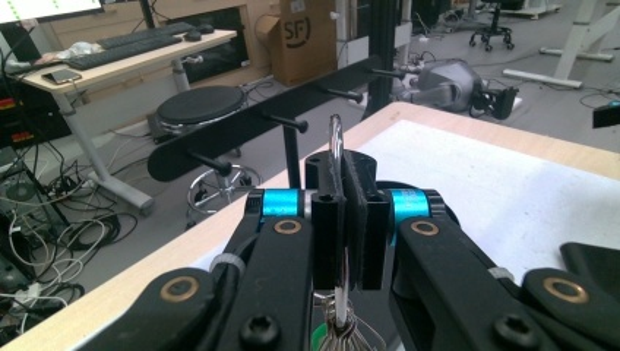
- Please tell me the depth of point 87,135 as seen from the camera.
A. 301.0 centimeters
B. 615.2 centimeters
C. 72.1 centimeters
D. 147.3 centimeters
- D.
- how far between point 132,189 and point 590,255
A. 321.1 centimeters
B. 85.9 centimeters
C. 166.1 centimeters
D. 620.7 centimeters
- C.
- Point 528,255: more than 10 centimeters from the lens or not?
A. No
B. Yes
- B.
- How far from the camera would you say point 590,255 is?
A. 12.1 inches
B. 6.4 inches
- A.
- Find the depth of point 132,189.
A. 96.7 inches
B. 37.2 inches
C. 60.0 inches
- C.
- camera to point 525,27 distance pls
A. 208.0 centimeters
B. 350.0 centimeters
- B.
